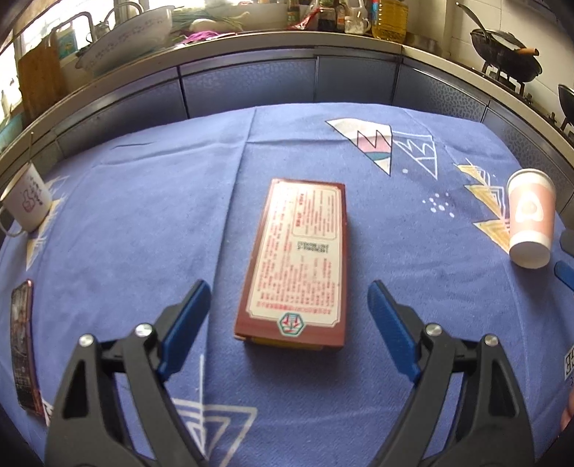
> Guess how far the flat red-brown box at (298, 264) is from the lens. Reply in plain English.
131mm or so.
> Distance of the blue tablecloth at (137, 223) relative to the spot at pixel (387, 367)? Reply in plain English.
It's about 238mm.
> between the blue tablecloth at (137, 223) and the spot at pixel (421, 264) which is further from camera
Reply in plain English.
The blue tablecloth at (137, 223) sits farther back.
